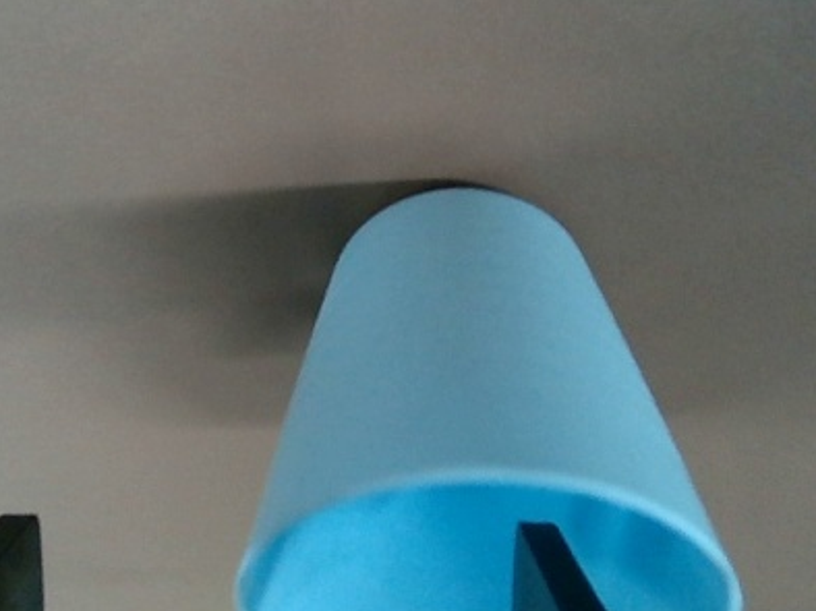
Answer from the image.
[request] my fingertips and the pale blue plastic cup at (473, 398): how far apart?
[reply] 73mm.
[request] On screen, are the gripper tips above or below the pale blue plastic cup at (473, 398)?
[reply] Below.
